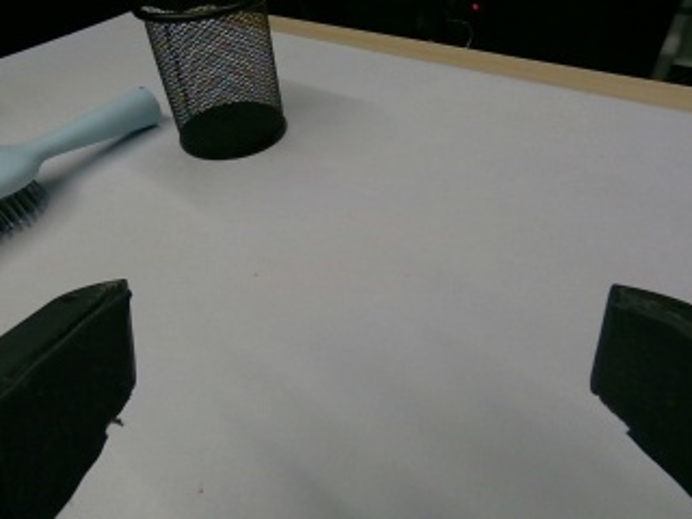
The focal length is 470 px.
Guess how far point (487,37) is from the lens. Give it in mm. 1706 mm
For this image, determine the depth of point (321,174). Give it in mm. 308 mm
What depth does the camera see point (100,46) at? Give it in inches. 21.2 in
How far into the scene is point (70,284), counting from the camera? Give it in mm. 247 mm
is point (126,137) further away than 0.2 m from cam yes
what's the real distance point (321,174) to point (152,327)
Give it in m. 0.146 m
